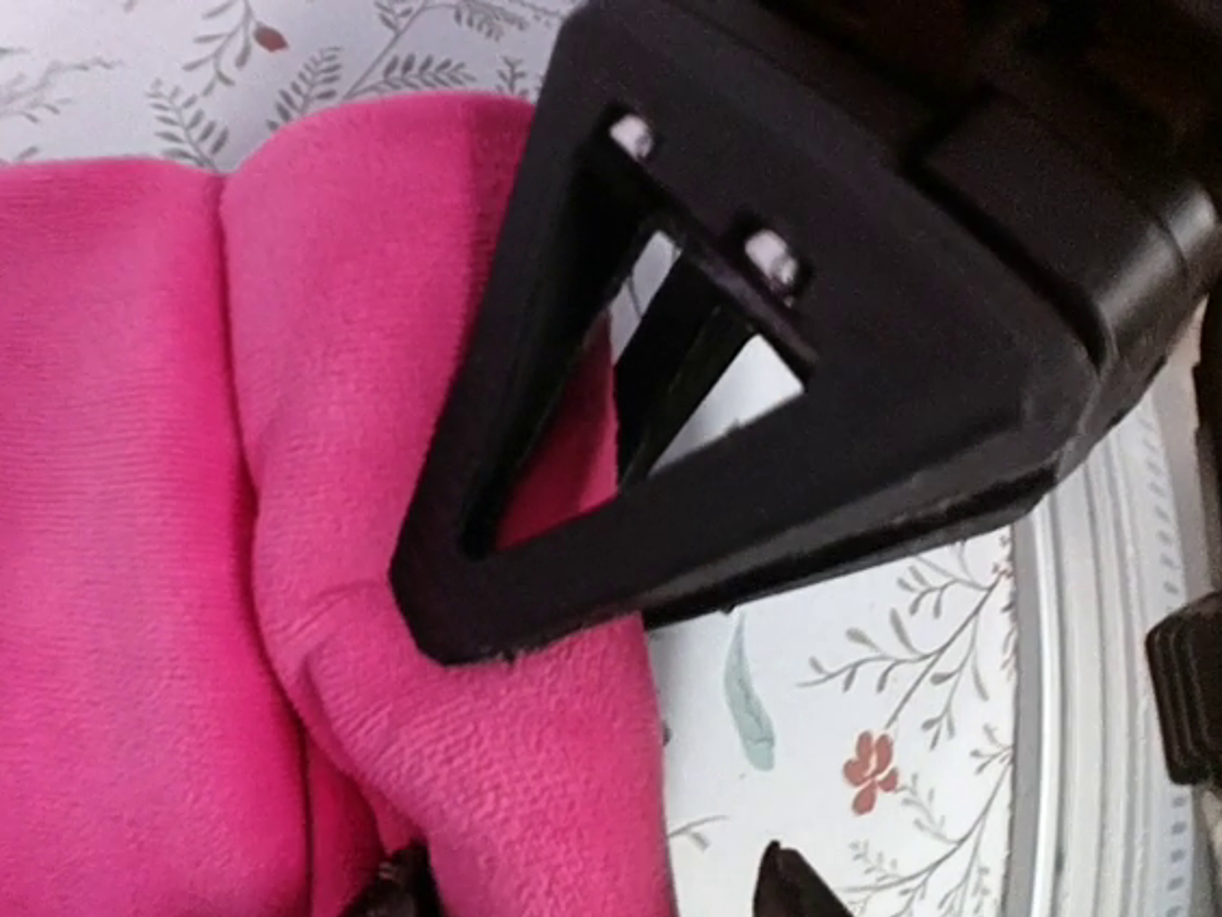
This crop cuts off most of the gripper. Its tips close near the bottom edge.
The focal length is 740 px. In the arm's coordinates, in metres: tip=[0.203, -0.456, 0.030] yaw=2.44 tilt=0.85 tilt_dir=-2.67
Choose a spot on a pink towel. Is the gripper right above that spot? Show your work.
Pink towel: pixel (178, 716)
Spot straight below the gripper: (596, 883)
Error right in the picture ≈ -0.058 m
Error up in the picture ≈ 0.020 m
Picture right, in the arm's axes = (cos(yaw), sin(yaw)) = (cos(2.44), sin(2.44)) = (-0.764, 0.645)
Picture up, in the arm's axes = (-sin(yaw), cos(yaw)) = (-0.645, -0.764)
Move = error right · picture right + error up · picture up = -0.058 · (-0.764, 0.645) + 0.020 · (-0.645, -0.764) = (0.031, -0.053) m
Target = tip + move = (0.203, -0.456) + (0.031, -0.053) = (0.234, -0.509) m
Distance to move = √(0.031² + (-0.053)²) = 0.061 m
Lined up (within 0.02 m)? 0.061 ≥ 0.02, so no
